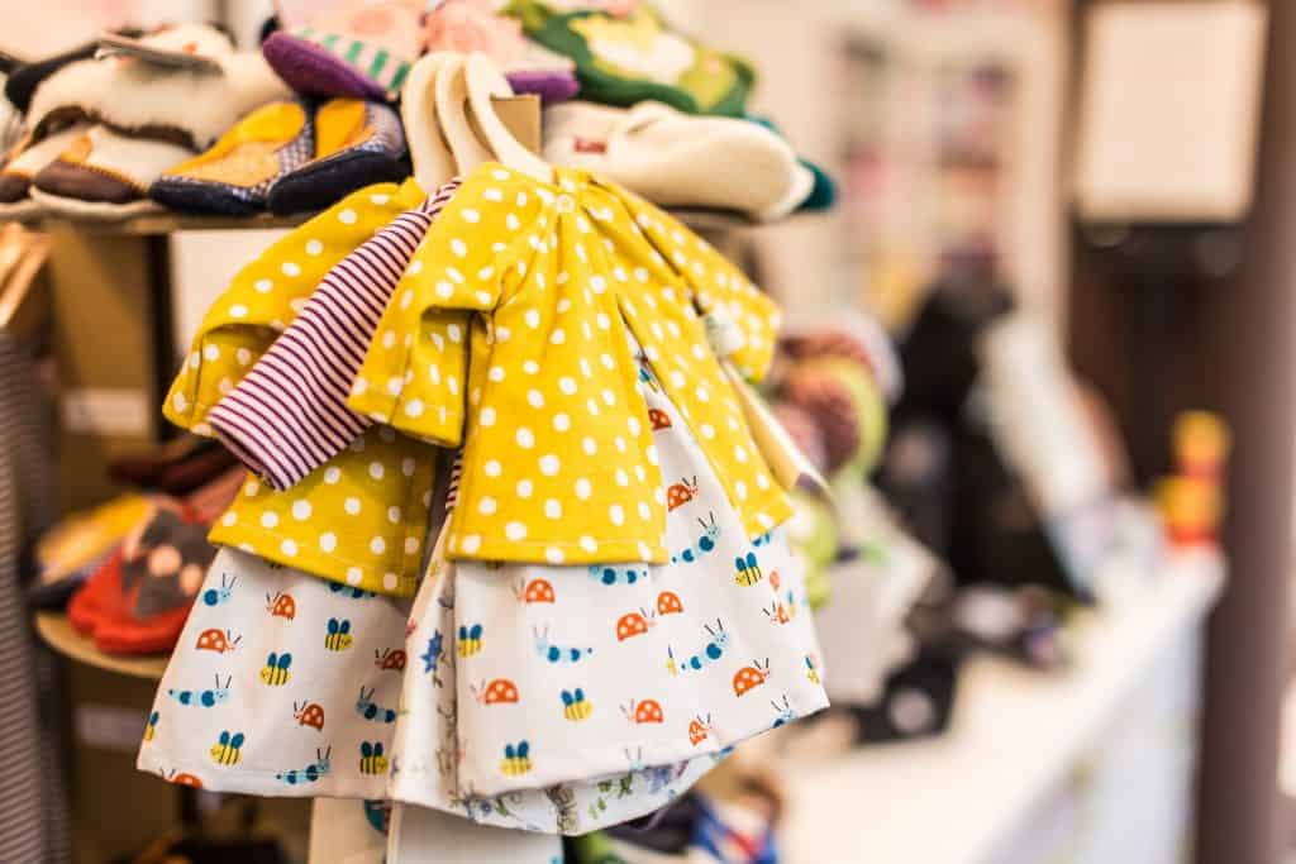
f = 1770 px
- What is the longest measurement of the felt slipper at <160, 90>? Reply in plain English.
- In real life, the felt slipper at <160, 90> is about 15.2 cm long.
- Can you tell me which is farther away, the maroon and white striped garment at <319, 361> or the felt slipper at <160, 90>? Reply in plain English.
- Between the maroon and white striped garment at <319, 361> and the felt slipper at <160, 90>, the one lying at greater depth is the felt slipper.
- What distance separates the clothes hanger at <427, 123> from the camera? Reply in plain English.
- Looking through the camera, the clothes hanger at <427, 123> is about 100.5 cm away.
